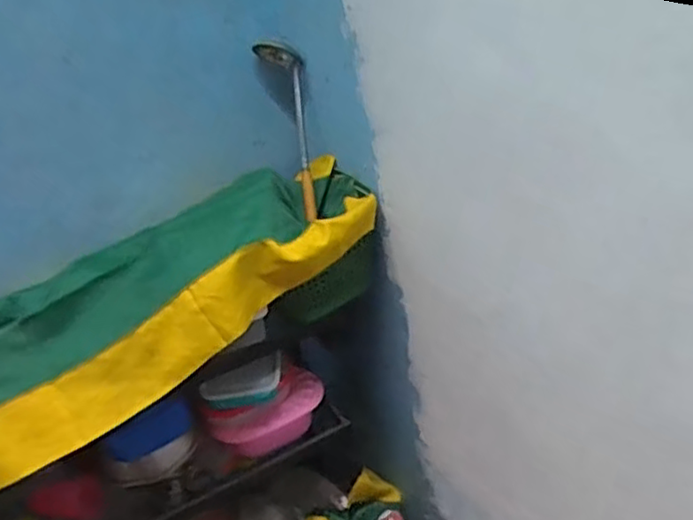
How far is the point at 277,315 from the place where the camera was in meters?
1.151

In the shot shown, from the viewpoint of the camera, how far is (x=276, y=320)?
3.774ft

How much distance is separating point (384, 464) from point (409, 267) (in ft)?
1.626

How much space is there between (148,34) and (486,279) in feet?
2.570

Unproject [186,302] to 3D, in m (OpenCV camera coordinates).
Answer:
(-0.226, 0.059, 0.966)

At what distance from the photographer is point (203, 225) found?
3.651ft

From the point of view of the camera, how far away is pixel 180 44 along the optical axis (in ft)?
4.314

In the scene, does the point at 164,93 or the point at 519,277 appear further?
the point at 164,93

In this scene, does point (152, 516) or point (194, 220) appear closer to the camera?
point (194, 220)

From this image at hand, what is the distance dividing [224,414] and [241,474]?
0.471 ft

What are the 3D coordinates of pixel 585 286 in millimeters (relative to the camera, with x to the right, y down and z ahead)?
(285, 32, 817)

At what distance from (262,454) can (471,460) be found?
38.4cm

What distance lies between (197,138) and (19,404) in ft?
2.498

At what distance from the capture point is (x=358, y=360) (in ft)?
4.251

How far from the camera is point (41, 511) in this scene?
1.183m

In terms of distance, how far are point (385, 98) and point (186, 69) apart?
537 millimetres

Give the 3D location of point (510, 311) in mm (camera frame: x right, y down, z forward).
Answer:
(228, 72, 954)

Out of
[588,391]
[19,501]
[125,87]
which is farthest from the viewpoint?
[125,87]

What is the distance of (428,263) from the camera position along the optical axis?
1.086 meters

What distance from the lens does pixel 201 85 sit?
1.422 m

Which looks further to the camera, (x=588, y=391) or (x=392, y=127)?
(x=392, y=127)

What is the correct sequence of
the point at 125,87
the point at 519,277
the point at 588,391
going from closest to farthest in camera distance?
the point at 588,391, the point at 519,277, the point at 125,87

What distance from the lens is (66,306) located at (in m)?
1.075
